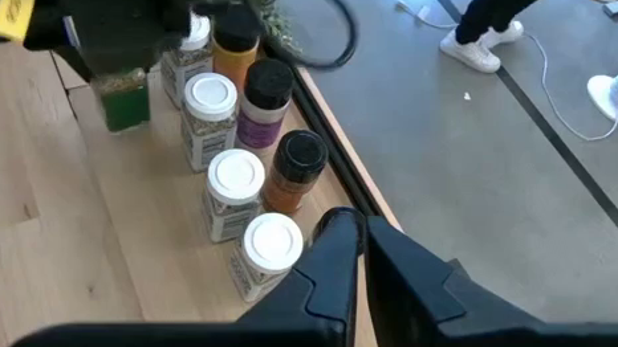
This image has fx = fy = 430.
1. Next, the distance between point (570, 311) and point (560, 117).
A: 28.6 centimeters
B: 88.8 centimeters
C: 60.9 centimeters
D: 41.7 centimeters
B
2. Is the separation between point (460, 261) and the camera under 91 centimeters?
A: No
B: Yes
A
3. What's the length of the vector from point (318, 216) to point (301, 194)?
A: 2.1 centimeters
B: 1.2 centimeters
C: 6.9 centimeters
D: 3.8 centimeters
C
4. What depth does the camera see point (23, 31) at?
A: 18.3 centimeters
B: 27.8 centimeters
B
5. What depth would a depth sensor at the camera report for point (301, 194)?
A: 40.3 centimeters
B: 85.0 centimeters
A
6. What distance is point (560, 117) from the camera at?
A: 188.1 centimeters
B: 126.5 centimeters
A
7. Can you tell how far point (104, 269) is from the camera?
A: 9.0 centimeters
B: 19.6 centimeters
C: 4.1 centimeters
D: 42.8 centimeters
D
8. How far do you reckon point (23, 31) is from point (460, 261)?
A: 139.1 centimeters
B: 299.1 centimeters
A
